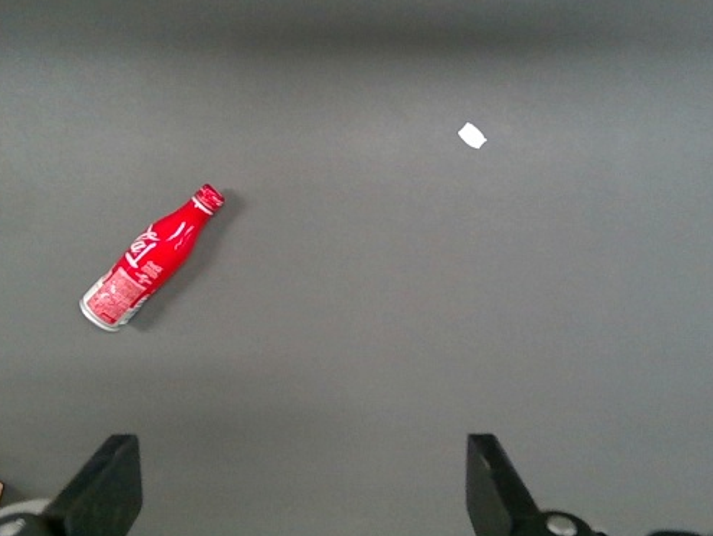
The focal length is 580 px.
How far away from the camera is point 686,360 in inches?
24.81

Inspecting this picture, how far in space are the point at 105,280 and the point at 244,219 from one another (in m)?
0.146

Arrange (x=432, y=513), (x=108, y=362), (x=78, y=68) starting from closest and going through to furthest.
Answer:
1. (x=78, y=68)
2. (x=108, y=362)
3. (x=432, y=513)

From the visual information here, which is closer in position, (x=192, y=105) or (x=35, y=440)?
(x=192, y=105)

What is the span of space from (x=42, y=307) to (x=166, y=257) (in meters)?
0.159

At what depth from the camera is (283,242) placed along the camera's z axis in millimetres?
590

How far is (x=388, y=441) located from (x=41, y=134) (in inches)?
18.95

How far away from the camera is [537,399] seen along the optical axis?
62.9 cm

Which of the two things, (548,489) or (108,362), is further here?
(548,489)

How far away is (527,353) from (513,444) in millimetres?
112

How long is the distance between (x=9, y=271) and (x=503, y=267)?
510 millimetres

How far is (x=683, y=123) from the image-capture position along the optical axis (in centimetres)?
59.3

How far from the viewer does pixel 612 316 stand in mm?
617

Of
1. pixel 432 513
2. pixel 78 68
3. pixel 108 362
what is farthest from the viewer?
pixel 432 513

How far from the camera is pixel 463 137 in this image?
58.2 cm

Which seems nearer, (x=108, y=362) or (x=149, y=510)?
(x=108, y=362)

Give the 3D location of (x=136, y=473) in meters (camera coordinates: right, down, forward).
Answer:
(-0.054, 0.051, 0.141)

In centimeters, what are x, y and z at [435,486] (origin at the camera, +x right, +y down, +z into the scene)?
(8.6, 23.9, 64.1)

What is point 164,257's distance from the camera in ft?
1.771

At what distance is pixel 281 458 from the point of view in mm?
626

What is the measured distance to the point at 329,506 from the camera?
638 mm

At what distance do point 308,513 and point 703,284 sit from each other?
487 mm

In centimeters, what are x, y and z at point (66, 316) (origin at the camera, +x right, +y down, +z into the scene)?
(-30.1, 5.0, 58.8)
